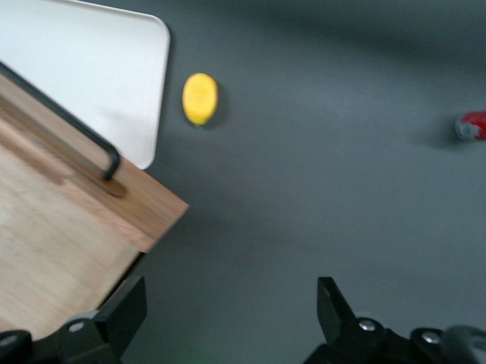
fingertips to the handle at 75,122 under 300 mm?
yes
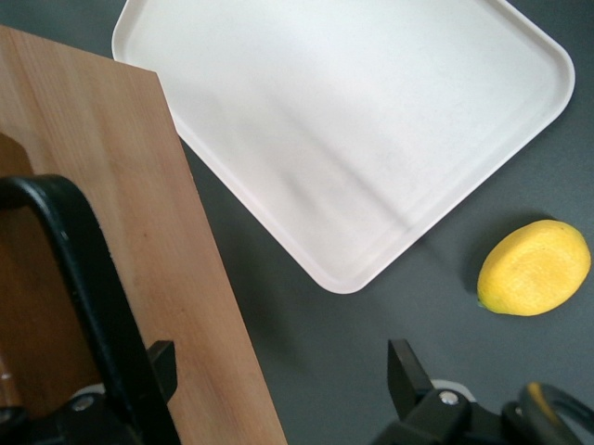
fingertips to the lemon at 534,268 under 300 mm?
yes
